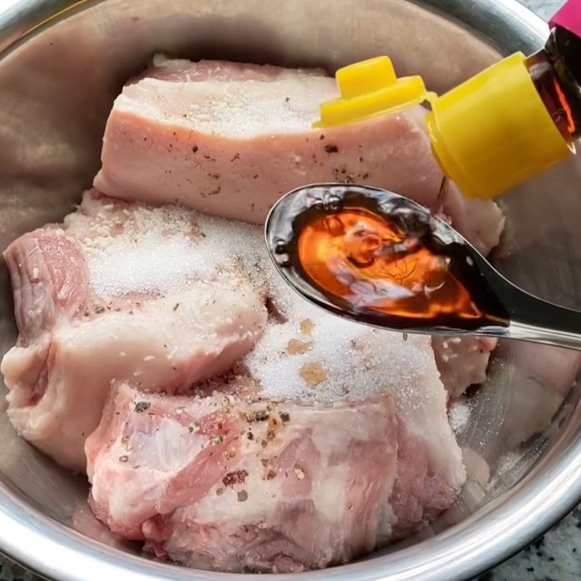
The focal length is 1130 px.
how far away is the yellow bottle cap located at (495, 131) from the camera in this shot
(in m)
0.299 m
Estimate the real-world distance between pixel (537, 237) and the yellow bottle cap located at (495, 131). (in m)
0.083 m
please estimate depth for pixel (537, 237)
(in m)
0.373 m
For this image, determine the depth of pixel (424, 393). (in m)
0.332 m
